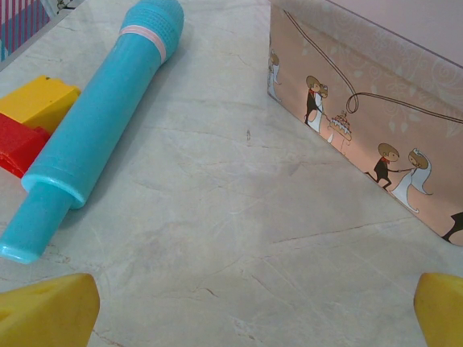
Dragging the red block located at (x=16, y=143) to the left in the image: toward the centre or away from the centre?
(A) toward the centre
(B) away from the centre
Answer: (B) away from the centre
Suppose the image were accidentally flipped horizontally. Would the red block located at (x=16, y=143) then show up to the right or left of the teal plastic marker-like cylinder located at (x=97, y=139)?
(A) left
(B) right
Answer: (B) right
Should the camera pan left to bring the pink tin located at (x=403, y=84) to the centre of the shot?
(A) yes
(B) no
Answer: (B) no
